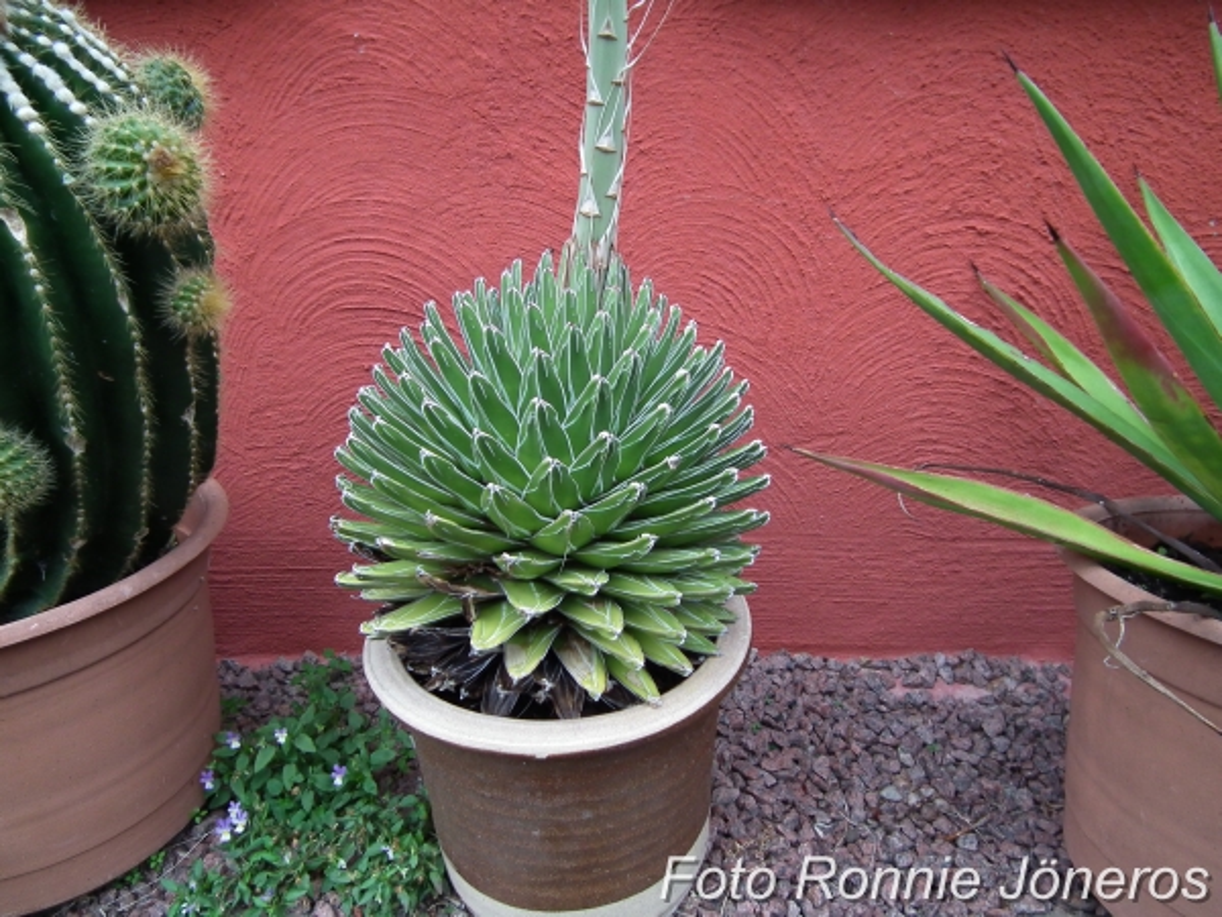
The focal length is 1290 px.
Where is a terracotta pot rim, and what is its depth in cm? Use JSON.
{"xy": [552, 730], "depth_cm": 100.3}
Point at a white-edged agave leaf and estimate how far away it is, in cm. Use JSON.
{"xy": [422, 504], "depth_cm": 100.8}
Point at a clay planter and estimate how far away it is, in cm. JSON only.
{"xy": [569, 793], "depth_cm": 104.2}
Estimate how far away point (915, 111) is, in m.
1.345
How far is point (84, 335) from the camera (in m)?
1.055
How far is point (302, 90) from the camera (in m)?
1.342
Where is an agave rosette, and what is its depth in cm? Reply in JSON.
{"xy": [550, 490], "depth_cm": 97.5}
